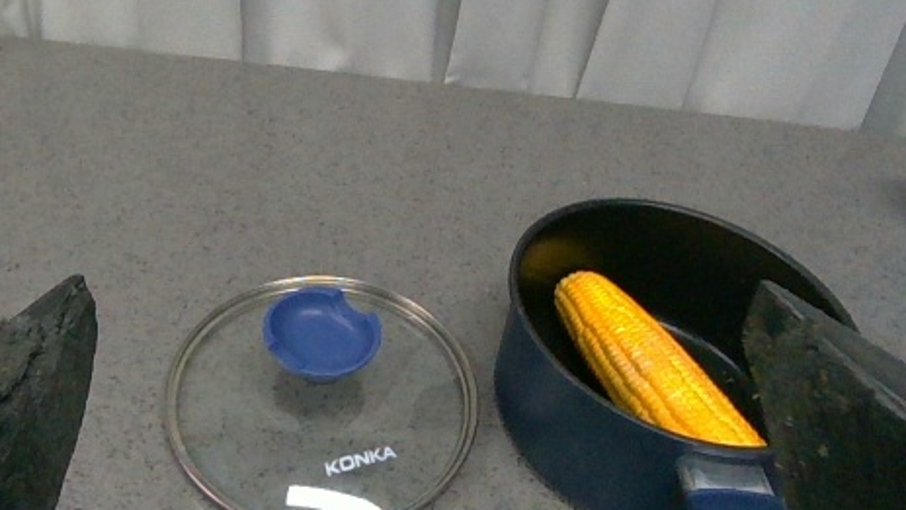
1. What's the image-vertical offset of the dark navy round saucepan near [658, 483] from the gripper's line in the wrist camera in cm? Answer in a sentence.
From the hand camera's perspective, the dark navy round saucepan near [658, 483] is offset from the gripper centerline by 22.4cm down.
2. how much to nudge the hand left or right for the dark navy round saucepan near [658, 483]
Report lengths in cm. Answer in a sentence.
The horizontal offset in the image from the tool tip to the dark navy round saucepan near [658, 483] is 12.9cm right.
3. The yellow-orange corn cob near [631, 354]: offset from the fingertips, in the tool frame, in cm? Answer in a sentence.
The hand-frame displacement from the fingertips to the yellow-orange corn cob near [631, 354] is 13.4cm right, 21.0cm down and 20.8cm forward.
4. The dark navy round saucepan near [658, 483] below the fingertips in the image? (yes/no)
Yes.
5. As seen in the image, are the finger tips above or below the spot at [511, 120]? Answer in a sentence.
In the image, the finger tips are below the spot at [511, 120].
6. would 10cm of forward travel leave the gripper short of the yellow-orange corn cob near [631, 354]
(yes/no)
yes
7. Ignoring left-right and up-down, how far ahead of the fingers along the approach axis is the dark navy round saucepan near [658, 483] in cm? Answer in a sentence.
Projected onto the approach axis, the distance from the fingertips to the dark navy round saucepan near [658, 483] comes to 14.4cm.
